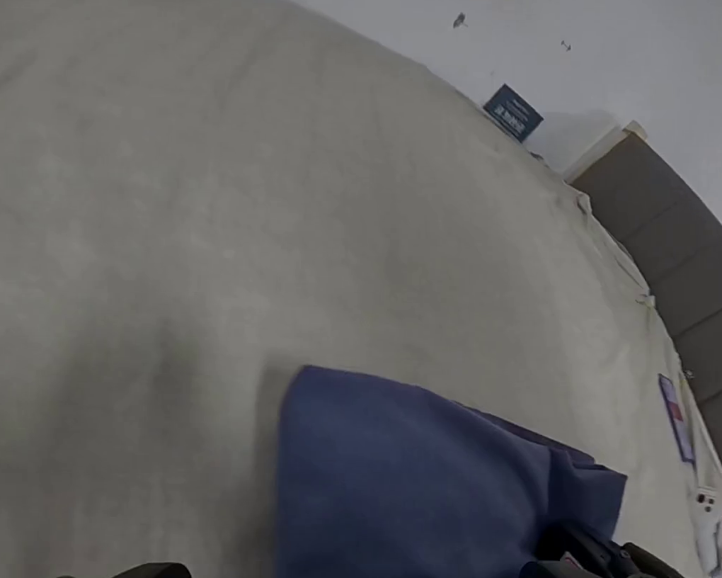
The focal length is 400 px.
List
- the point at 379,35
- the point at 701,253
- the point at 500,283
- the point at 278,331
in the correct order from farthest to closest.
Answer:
the point at 379,35 → the point at 701,253 → the point at 500,283 → the point at 278,331

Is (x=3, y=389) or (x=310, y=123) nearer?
(x=3, y=389)

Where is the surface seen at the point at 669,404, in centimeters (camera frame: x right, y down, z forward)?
(55.0, 16.9, 55.3)

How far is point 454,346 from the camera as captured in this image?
0.832 feet

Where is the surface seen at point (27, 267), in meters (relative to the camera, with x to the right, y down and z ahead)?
(-0.129, -0.017, 0.123)

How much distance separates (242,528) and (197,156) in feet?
0.650

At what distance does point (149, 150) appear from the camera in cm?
19.9

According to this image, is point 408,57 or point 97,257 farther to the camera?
point 408,57

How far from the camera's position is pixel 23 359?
103mm

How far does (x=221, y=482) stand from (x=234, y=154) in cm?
19.6

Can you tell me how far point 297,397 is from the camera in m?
0.155

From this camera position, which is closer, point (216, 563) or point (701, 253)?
point (216, 563)

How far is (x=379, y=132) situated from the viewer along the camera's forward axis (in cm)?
40.5

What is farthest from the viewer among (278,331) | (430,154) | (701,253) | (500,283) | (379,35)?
(379,35)

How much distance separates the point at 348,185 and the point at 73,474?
254 mm

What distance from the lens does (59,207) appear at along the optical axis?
14.7 cm

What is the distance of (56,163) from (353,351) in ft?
0.592

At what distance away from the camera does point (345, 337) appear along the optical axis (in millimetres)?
200

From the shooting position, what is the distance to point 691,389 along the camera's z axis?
0.627 meters

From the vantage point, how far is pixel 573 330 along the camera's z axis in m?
0.415

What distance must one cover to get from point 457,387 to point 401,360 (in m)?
0.044

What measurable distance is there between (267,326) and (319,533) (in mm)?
92

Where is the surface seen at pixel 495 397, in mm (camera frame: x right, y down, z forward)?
(90, 69, 250)
